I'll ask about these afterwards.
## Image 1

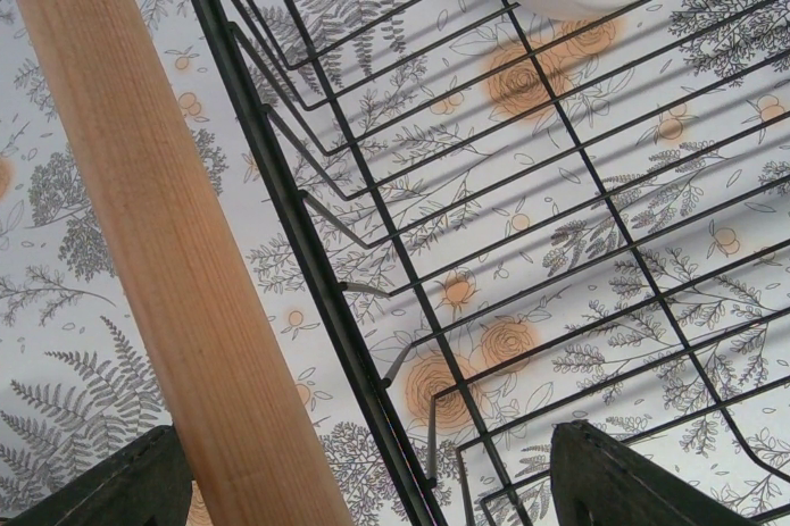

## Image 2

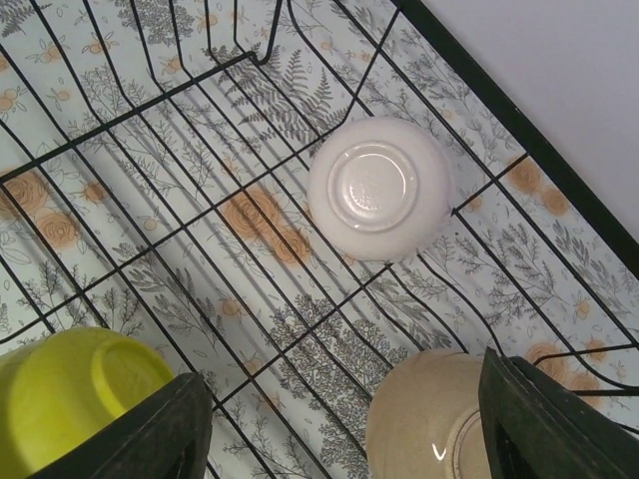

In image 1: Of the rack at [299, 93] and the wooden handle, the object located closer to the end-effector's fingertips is the wooden handle.
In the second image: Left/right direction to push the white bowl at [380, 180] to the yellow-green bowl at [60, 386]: left.
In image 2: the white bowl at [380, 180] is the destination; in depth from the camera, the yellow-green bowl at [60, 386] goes farther
